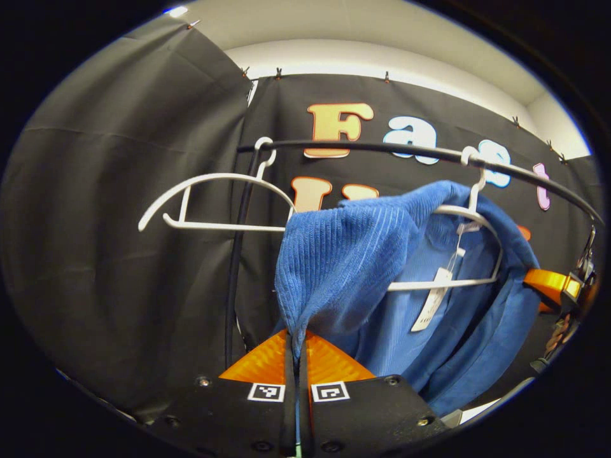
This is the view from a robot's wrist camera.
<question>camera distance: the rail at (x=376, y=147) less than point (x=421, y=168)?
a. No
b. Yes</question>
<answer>b.</answer>
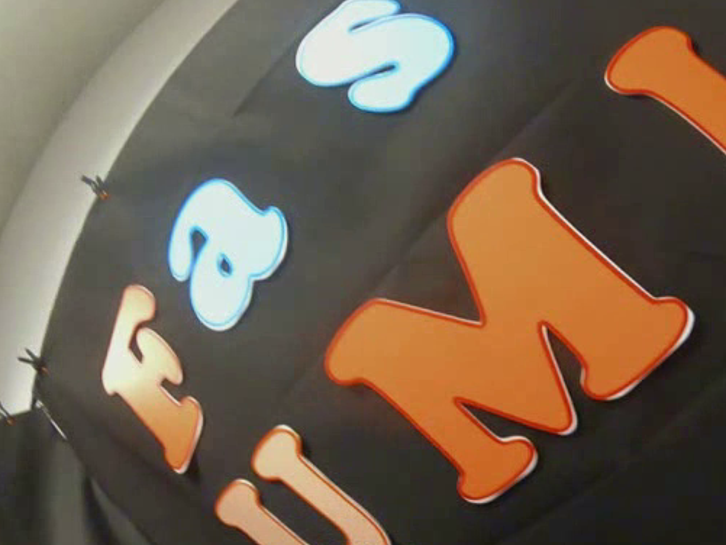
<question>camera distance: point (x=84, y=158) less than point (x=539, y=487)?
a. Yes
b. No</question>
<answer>b.</answer>
